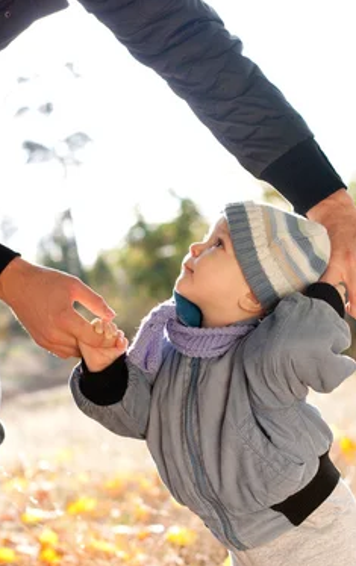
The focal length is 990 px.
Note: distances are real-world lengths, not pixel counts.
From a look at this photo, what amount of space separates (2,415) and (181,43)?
11473mm

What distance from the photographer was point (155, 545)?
13.4 feet

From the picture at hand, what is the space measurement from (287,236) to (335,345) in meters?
0.27

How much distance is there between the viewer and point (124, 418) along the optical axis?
6.99 ft

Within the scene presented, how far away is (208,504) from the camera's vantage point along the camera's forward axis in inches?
81.6

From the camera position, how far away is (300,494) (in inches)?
79.6

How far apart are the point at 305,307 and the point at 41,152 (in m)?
3.90

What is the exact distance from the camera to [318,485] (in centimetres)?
204

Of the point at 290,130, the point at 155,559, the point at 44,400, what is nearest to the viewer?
the point at 290,130

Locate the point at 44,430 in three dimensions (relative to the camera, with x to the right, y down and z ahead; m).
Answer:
(-1.28, 1.41, 9.44)

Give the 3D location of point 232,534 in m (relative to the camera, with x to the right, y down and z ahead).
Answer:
(0.11, 0.53, 2.06)

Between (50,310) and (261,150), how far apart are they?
796mm

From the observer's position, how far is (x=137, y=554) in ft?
12.9

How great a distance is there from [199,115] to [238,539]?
114cm

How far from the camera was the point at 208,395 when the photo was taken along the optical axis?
2.04 m

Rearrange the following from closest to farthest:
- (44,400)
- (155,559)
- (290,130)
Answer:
(290,130)
(155,559)
(44,400)

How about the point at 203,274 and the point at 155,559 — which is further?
the point at 155,559

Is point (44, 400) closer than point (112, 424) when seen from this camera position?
No

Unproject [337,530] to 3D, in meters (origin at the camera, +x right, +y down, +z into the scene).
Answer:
(0.33, 0.52, 2.04)

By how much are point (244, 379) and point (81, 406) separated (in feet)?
1.24

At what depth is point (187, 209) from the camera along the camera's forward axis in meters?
22.6

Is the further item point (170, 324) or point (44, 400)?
point (44, 400)

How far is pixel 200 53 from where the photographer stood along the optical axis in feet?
8.42
